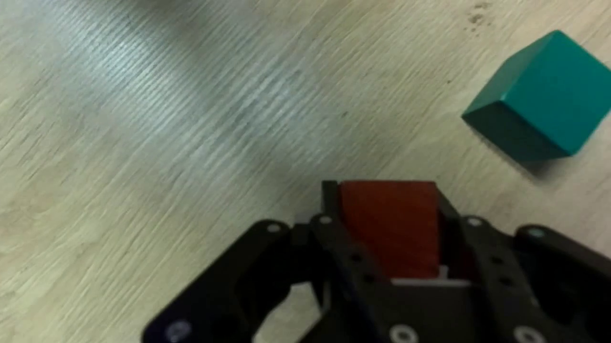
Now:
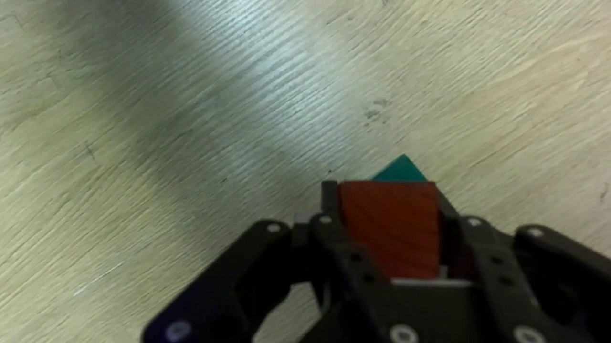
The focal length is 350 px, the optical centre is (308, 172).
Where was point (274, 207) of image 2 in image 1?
[396, 128]
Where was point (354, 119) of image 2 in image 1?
[455, 26]
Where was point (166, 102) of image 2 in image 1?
[258, 46]
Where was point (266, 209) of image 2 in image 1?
[389, 132]
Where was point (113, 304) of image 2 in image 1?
hidden
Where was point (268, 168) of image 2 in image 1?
[381, 92]
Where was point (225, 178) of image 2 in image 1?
[340, 110]
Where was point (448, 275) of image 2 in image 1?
on the gripper
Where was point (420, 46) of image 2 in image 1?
out of view
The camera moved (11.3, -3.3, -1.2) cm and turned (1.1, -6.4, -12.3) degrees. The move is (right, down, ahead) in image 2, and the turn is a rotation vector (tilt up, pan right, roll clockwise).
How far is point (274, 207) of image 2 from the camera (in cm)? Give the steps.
Same point in image 1: (396, 128)
Lens distortion: small
Corrected for the turn = (396, 128) rotated by (-1.1, 6.4, 12.3) degrees = (445, 158)
Shift in x = 445 - 274 = 171 px
Pixels from centre = 445 - 308 = 137 px
Depth = (focal length · move right - pixels from centre · move ahead) / shift = (350 · 11.3 - 137 · (-1.2)) / 171 = (3955 - (-164.4)) / 171 = 4119.4 / 171 = 24.1 cm
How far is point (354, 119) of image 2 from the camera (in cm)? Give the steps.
Same point in image 1: (455, 26)
Lens distortion: small
Corrected for the turn = (455, 26) rotated by (-1.1, 6.4, 12.3) degrees = (531, 66)
Shift in x = 531 - 354 = 177 px
Pixels from centre = 531 - 308 = 223 px
Depth = (focal length · move right - pixels from centre · move ahead) / shift = (350 · 11.3 - 223 · (-1.2)) / 177 = (3955 - (-267.6)) / 177 = 4222.6 / 177 = 23.9 cm
